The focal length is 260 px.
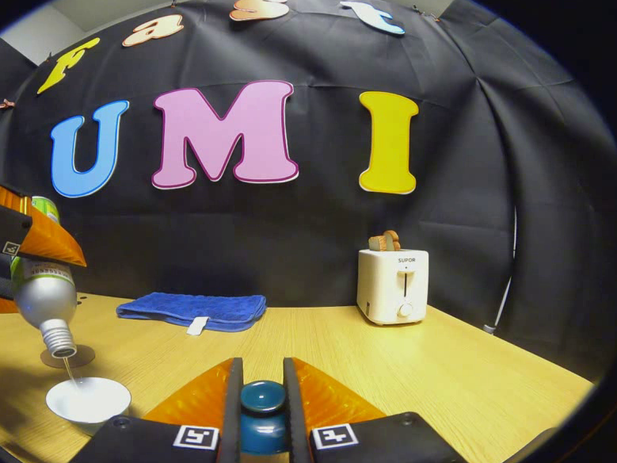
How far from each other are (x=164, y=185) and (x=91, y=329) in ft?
1.457

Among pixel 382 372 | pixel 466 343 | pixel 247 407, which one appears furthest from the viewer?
pixel 466 343

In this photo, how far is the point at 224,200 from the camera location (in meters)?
0.609

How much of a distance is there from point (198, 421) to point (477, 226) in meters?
0.761

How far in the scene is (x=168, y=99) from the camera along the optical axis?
52.9cm

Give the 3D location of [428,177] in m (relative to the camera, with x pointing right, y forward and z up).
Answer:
(0.335, 0.634, 0.169)

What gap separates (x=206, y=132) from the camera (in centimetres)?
56.3

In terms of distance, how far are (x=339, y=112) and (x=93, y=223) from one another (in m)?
0.786

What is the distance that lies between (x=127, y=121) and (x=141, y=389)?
735mm

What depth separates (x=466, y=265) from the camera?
614mm

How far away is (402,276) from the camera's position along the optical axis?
48.0cm

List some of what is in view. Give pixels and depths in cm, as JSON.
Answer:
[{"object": "blue teacup lid", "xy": [261, 417], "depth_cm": 8.1}, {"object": "wooden table", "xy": [386, 371], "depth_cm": 29.5}]

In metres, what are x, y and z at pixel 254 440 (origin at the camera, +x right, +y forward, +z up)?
(-0.016, 0.067, -0.095)

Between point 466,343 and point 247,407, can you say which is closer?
point 247,407

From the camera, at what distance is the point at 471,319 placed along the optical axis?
599mm

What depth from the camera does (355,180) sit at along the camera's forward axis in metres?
0.635

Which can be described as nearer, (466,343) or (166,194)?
(466,343)

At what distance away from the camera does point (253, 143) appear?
0.586 metres
